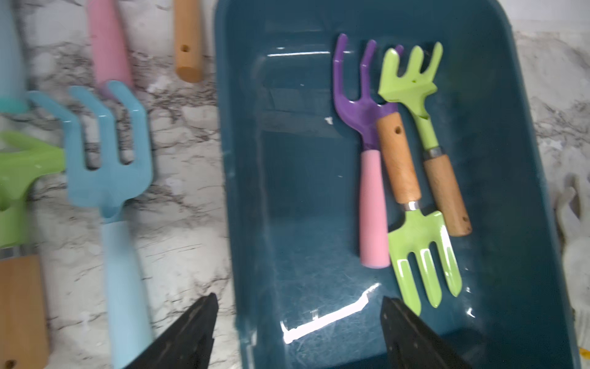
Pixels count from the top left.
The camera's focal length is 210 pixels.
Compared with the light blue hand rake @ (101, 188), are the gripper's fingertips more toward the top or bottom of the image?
bottom
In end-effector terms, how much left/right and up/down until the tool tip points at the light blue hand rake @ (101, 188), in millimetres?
left 164, then up 10
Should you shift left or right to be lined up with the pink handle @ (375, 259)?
right
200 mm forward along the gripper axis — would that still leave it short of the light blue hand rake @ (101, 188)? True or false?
false
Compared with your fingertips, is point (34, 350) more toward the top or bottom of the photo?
bottom
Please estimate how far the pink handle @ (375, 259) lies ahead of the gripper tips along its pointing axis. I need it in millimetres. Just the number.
76
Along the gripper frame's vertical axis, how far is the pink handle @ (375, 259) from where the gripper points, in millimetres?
down 49
